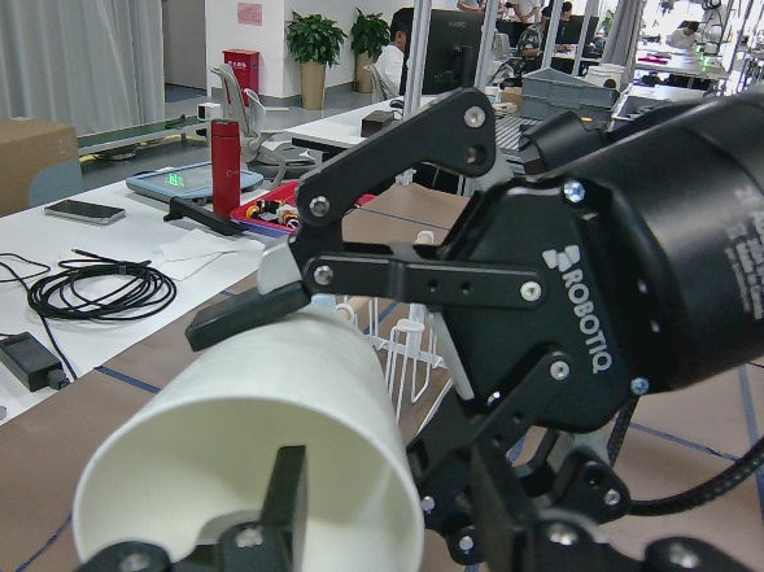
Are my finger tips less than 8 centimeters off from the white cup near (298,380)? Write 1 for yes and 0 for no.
1

